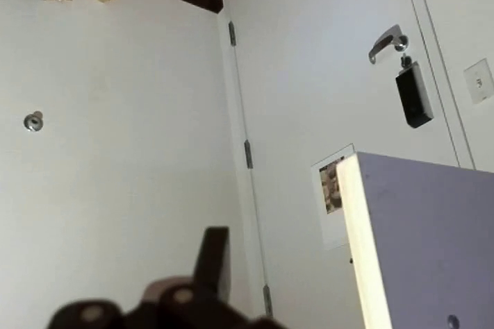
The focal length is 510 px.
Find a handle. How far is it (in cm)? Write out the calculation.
Position in the image: (394, 39)
Edge pixels: (369, 60), (403, 34)
Span in pixels = √((403 − 369)² + (60 − 34)²) = 43 px
True span ≈ 14.1 cm
Depth = focal length × true span / span in pixels = 510 × 14.1 / 43 = 167.2 cm
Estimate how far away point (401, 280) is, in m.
0.243
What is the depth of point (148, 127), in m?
2.205
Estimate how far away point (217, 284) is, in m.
0.126
